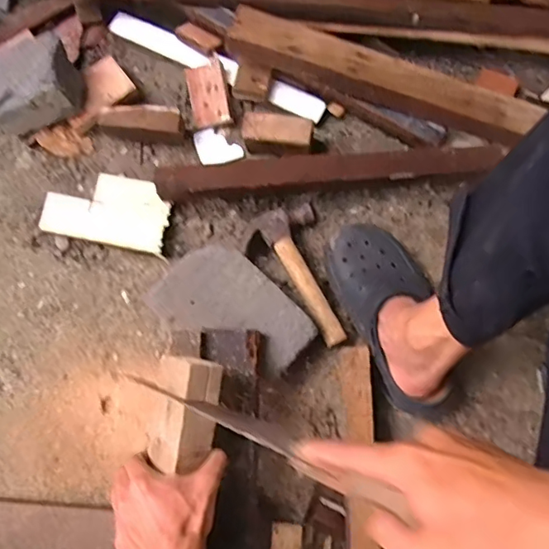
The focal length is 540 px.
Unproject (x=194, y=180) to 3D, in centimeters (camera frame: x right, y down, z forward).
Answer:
(-10.8, -12.7, 73.3)

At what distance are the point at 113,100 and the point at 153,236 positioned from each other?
0.212 m

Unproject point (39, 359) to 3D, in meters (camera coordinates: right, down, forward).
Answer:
(-0.326, 0.118, 0.753)

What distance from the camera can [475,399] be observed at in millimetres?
743

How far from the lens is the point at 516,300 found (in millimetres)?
490

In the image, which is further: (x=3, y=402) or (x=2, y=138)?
(x=2, y=138)

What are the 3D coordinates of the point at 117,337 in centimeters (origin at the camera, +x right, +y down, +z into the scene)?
(-21.9, 8.9, 76.0)

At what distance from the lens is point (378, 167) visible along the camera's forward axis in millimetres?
758

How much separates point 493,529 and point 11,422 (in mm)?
649

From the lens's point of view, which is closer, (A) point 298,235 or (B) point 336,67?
(B) point 336,67

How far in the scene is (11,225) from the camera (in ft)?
2.616

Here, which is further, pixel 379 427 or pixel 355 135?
pixel 355 135

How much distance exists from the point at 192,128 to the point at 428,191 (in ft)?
1.199

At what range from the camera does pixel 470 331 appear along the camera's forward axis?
1.830 ft

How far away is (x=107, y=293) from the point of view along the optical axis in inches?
30.49

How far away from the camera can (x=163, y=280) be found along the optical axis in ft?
2.277

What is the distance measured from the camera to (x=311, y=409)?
741mm

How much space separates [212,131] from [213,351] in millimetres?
356

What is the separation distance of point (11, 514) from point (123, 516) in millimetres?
235

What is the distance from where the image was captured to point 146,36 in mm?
829

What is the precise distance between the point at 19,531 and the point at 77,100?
1.879 feet
